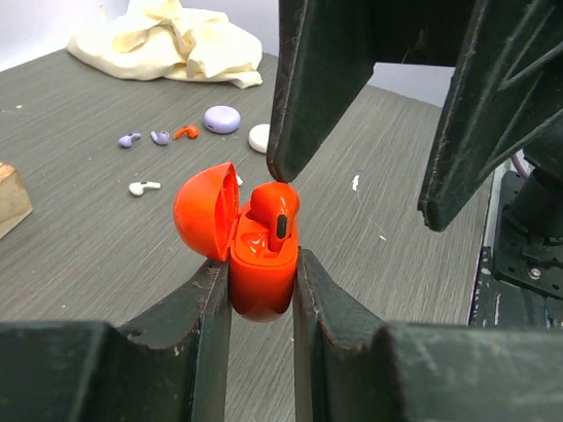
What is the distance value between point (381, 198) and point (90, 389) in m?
0.460

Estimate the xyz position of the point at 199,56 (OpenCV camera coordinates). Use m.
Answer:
(-0.123, -0.230, 0.592)

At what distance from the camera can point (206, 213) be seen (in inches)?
4.46

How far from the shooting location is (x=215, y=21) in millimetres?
610

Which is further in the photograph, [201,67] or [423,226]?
[201,67]

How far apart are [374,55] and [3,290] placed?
33.6 cm

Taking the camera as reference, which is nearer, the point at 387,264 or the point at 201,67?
the point at 387,264

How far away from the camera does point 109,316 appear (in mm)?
318

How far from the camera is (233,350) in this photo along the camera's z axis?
0.312 m

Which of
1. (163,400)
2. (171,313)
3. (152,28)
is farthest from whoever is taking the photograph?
(152,28)

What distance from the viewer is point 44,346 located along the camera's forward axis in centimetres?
3.2

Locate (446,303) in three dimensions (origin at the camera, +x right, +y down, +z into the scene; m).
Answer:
(0.150, 0.084, 0.372)

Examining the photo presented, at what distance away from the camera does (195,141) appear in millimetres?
512

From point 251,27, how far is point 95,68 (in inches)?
12.46

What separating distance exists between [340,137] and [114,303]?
367 mm

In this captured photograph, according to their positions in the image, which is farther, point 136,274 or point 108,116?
point 108,116

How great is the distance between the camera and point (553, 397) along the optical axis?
31 mm

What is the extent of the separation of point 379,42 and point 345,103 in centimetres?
3.2

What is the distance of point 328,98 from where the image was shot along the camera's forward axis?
0.468 feet

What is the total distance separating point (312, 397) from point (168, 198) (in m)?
0.381

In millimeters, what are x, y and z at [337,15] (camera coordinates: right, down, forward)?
(18, -65, 134)

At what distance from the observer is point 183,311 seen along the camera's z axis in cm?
8.6

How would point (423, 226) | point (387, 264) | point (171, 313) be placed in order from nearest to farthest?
point (171, 313) → point (387, 264) → point (423, 226)
